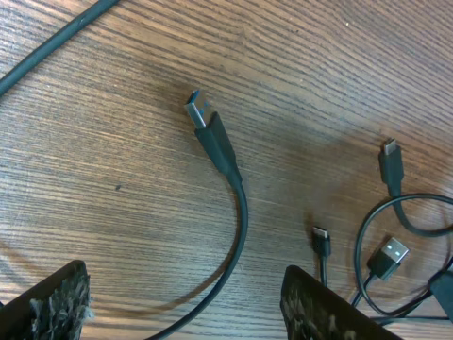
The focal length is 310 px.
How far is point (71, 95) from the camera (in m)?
0.121
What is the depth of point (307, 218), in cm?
18.4
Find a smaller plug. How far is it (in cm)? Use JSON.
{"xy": [384, 261], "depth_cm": 21.5}
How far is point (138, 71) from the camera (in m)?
0.125
